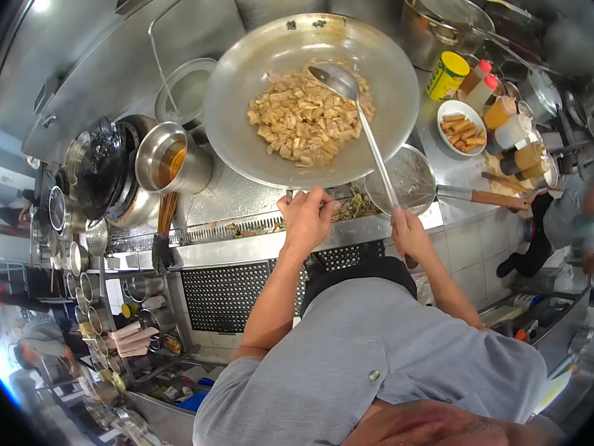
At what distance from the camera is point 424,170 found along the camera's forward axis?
0.621m

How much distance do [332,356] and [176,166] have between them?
80.1cm

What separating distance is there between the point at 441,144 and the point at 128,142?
1.169 m

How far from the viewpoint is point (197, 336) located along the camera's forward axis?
1527mm

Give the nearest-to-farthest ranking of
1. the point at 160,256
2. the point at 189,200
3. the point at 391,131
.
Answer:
the point at 391,131
the point at 160,256
the point at 189,200

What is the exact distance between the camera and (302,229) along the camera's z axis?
0.390m

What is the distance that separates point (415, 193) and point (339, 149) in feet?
0.994

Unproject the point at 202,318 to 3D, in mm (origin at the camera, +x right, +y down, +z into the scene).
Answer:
(-708, 731, 1507)

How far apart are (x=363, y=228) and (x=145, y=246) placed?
90.2 cm

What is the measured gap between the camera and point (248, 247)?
70.9 centimetres

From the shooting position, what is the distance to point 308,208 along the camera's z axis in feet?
1.279

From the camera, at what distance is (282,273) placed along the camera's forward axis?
15.43 inches

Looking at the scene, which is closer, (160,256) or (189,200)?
(160,256)

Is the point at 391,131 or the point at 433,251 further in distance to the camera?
the point at 391,131

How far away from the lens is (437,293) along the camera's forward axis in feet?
1.234

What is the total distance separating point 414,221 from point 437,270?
0.362 feet

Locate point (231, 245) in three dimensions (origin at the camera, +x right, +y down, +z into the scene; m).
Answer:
(-0.215, 0.075, 0.725)

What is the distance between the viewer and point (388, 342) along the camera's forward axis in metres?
0.221

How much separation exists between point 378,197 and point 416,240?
23.4 centimetres

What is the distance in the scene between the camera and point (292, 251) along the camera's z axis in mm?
392

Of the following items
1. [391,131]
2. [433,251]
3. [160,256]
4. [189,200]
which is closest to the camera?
[433,251]

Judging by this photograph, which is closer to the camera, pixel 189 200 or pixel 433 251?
pixel 433 251

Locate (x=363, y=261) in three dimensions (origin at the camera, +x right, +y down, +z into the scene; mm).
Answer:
(384, 228, 1277)
